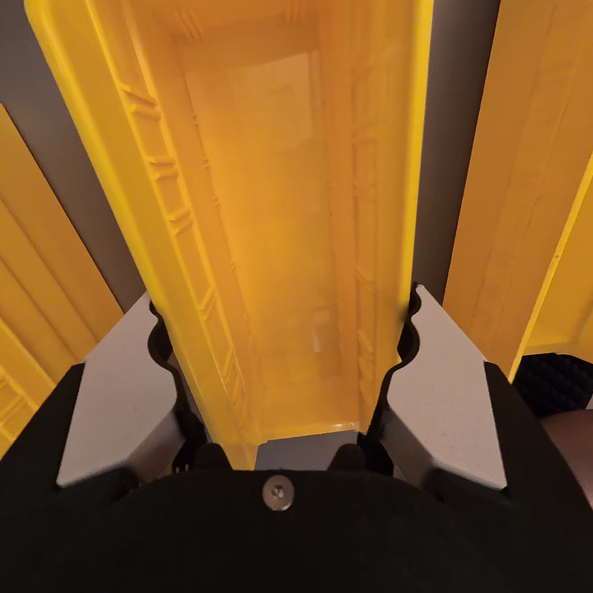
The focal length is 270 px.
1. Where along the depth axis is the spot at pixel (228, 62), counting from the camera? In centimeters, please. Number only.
15.4
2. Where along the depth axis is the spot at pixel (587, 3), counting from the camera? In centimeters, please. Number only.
12.1
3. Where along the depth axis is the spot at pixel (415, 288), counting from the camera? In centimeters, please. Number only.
12.1
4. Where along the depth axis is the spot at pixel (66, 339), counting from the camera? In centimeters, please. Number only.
17.5
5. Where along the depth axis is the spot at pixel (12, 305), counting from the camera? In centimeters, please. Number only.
14.5
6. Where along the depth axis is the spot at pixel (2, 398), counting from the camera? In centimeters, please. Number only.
20.7
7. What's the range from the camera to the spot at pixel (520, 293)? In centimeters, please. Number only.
16.5
